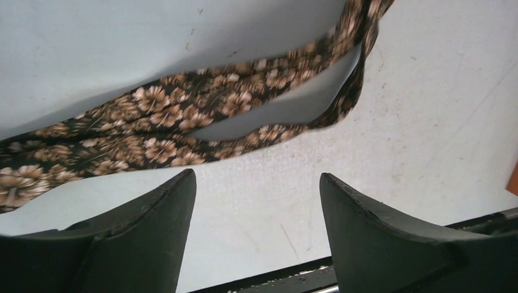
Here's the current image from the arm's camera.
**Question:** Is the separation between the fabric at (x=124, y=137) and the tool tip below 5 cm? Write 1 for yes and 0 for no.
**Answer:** 0

